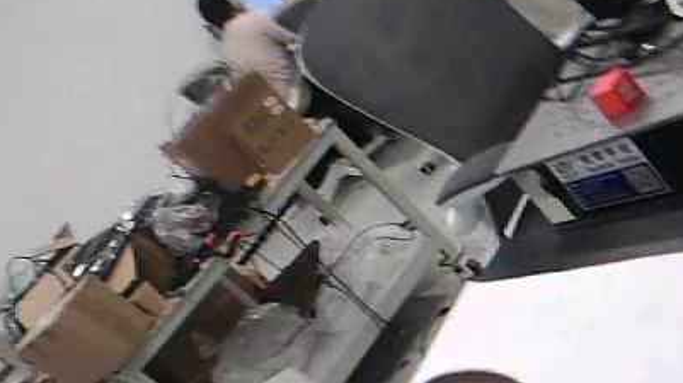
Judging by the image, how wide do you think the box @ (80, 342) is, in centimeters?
Something like 23.9 centimeters.

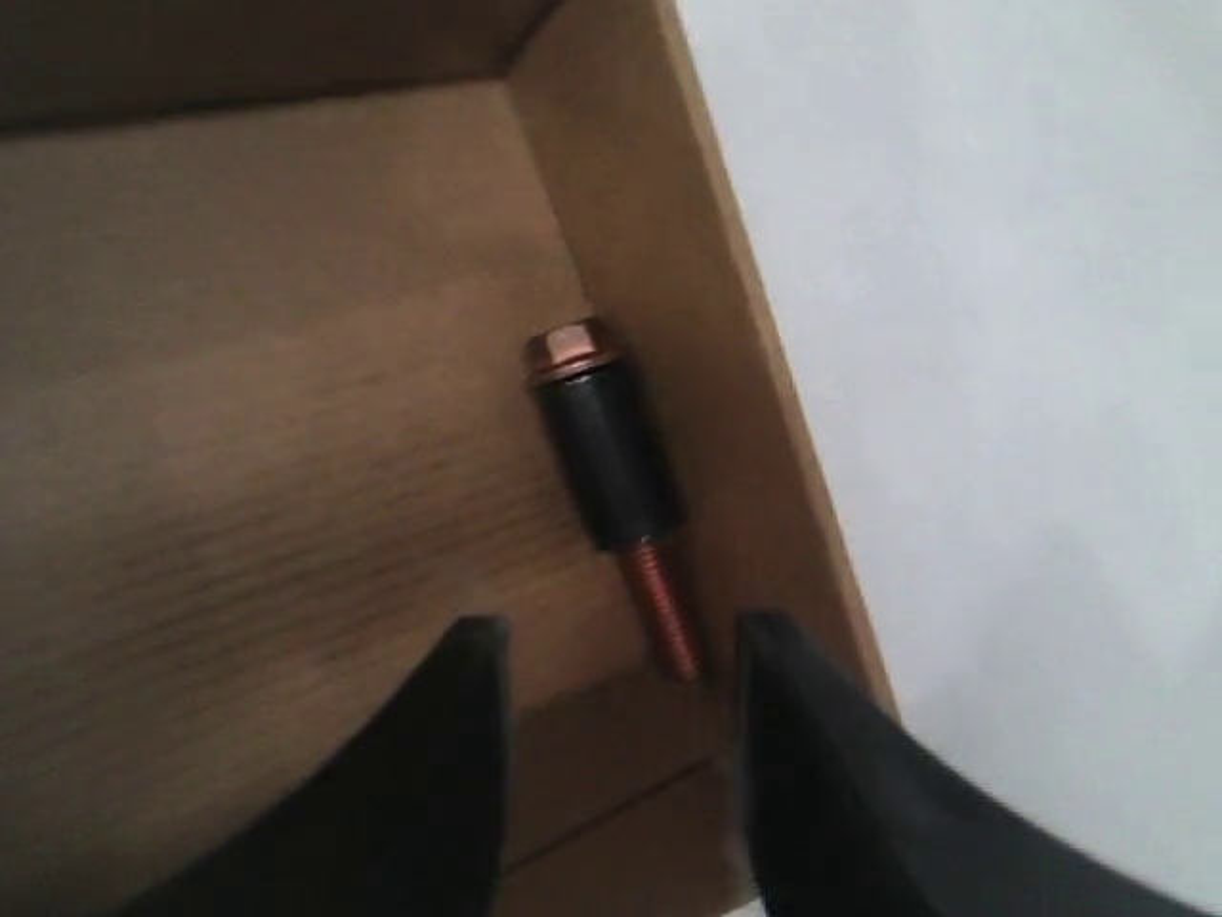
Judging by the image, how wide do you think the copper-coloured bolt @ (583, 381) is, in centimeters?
Something like 1.8 centimeters.

